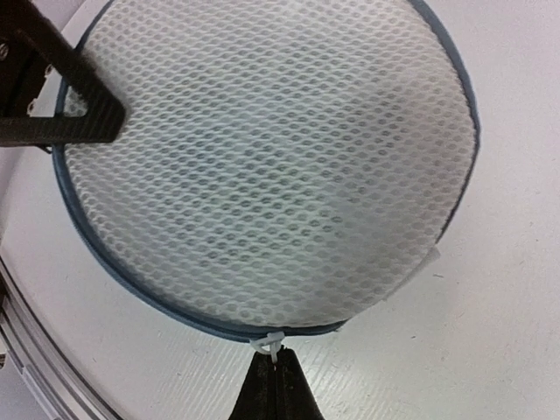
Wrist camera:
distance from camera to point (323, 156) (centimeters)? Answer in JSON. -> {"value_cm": 9.7}
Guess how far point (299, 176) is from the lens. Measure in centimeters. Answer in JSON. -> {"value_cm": 9.8}
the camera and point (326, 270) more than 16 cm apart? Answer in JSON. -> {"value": false}
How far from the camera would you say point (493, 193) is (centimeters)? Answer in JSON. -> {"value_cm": 17.3}
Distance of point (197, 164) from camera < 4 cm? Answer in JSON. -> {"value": false}
